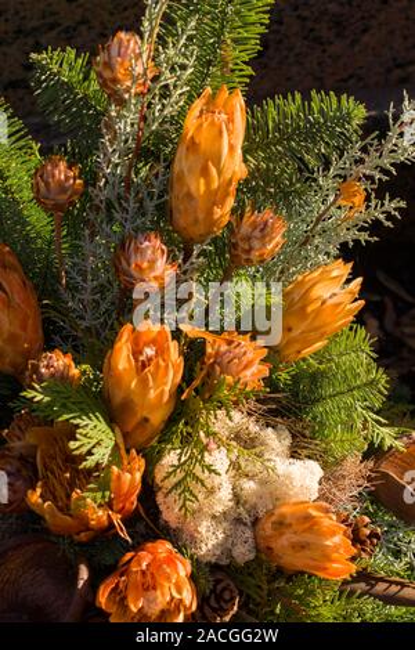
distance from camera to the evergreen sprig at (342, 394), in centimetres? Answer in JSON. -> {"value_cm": 109.7}
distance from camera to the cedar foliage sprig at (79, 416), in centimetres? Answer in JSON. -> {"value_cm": 96.8}
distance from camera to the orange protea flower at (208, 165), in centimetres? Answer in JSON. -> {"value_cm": 96.8}
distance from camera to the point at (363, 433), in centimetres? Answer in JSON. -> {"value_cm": 111.2}
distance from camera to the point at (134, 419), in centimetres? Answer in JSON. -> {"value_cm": 97.3}
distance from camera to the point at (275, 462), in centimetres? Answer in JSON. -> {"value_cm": 104.7}
